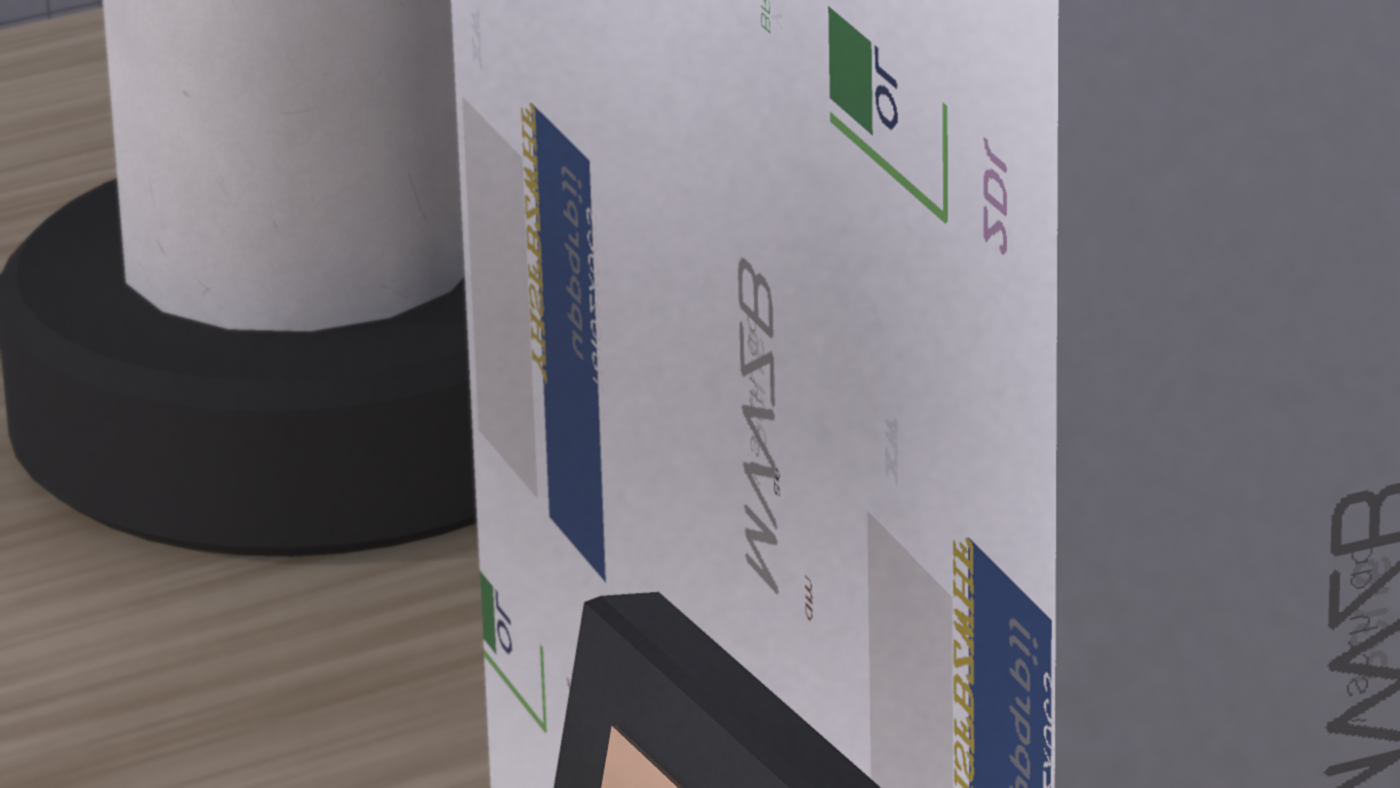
Operator: Any idea how far the surface at (504, 639) is from the surface at (730, 742) (inches)? Round it. Say it as you would aloud.
Robot: twelve inches
Operator: If I'm looking through this camera, how far away is the surface at (504, 639) (inches)? Round it. Say it as you would aloud.
Robot: thirty inches
Operator: Compute the norm of the vector from the surface at (474, 662) to the surface at (553, 340). [inches] Round it. Say it as you would aloud.
Robot: eight inches
Operator: which one is more distant the surface at (697, 139) or the surface at (730, 742)
Robot: the surface at (697, 139)
Operator: What's the range from the camera to the surface at (897, 156) (inches)? Round it. Say it as you would aloud.
Robot: twenty-three inches
Operator: Give the depth of the surface at (553, 340) relative to the camera. [inches] Round it. Say it as you would aloud.
Robot: twenty-eight inches
Operator: Would you say the surface at (584, 53) lies more than 20 inches from where the camera is? (Y/N)
Robot: Y
